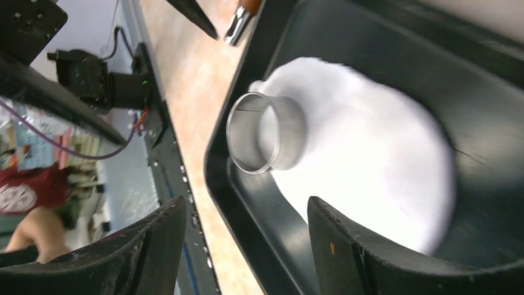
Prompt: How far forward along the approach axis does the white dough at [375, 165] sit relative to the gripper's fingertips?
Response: 3.7 centimetres

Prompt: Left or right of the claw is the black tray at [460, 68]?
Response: Right

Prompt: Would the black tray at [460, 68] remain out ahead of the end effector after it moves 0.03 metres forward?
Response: Yep

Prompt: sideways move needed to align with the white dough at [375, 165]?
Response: Right by 8.2 centimetres

